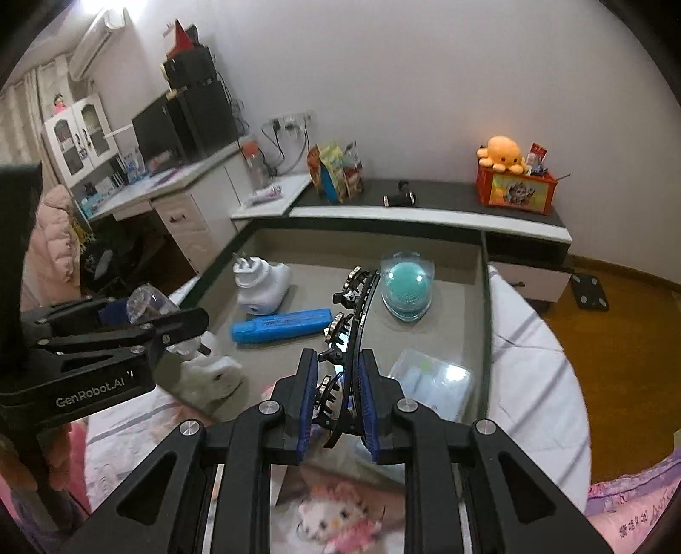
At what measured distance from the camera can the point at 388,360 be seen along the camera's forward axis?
21.2cm

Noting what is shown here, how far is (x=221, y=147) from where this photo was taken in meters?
1.033

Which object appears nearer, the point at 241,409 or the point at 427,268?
the point at 241,409

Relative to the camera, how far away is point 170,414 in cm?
20.8

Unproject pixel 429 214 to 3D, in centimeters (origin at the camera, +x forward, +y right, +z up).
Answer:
(89.2, 34.7, 28.6)

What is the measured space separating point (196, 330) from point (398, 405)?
0.123 metres

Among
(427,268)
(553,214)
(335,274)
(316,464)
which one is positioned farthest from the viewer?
(553,214)

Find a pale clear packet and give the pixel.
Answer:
(430, 381)

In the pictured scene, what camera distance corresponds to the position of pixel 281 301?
284mm

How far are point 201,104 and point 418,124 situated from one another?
0.969m

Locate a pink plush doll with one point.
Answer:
(336, 522)

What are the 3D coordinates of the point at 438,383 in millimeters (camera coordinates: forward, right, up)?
(159, 69, -61)

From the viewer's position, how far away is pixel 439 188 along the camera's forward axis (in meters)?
1.022

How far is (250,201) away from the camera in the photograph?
117.2 centimetres

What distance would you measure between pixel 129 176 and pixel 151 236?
64.7 centimetres

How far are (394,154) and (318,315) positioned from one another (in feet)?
3.556

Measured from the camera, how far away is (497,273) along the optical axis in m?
0.256

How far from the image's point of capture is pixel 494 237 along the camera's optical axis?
2.691ft

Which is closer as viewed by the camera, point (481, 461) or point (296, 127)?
point (481, 461)
